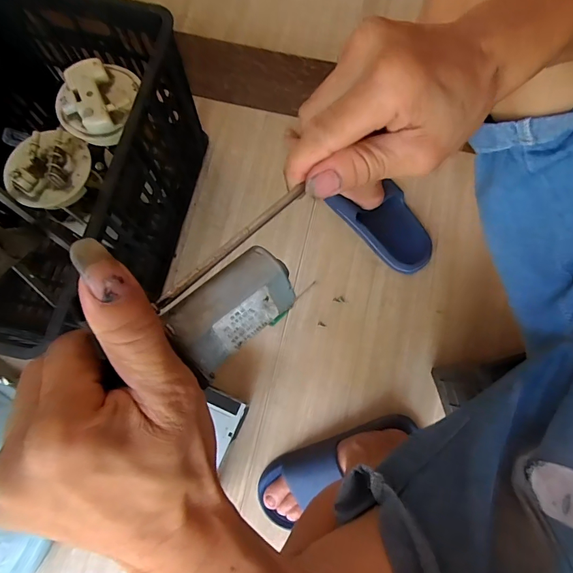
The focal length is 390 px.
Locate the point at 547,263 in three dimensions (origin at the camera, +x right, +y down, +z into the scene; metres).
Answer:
(0.278, -0.025, 0.413)

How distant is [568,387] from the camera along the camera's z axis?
1.103ft

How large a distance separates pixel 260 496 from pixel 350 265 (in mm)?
422

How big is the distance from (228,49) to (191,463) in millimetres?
838

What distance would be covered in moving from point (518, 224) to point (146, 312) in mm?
418

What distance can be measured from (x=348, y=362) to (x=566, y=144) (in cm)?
47.3

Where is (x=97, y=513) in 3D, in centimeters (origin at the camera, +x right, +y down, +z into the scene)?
(-7.2, 8.7, 14.8)

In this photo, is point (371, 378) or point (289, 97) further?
point (289, 97)

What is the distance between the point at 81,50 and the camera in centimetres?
61.4

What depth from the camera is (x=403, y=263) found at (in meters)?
0.701

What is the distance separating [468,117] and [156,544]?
248mm

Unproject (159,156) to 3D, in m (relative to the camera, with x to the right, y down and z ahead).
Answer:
(-0.197, -0.202, 0.601)

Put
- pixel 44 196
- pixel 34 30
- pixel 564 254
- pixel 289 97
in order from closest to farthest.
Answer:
pixel 564 254, pixel 44 196, pixel 34 30, pixel 289 97

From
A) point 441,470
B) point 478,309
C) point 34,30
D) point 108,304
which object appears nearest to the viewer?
point 108,304

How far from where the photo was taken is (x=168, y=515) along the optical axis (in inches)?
6.32

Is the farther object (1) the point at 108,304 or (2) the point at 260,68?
(2) the point at 260,68

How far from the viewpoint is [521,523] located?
290 mm

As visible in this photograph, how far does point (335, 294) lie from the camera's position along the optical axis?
71.8 centimetres

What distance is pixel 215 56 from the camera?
2.560 feet

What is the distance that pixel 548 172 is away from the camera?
1.162ft

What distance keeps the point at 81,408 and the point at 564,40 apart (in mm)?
296

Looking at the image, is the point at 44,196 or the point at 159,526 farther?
the point at 44,196

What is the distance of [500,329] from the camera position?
2.366 ft
